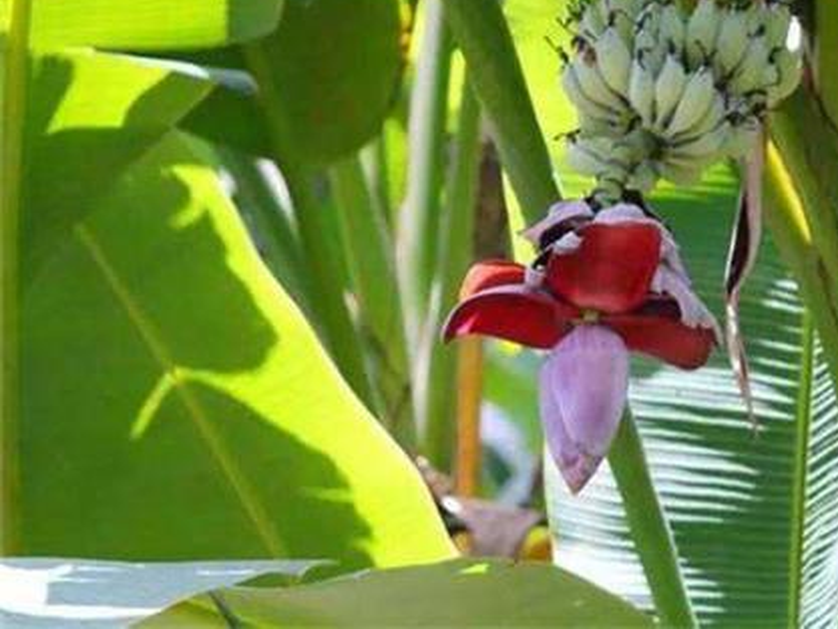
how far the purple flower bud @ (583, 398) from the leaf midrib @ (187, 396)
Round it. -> 1.2 m
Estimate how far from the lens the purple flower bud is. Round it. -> 3.2 m
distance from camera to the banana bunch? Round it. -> 3.3 m
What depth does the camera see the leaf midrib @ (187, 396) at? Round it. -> 4.2 m
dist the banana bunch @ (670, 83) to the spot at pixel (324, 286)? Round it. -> 1.4 m
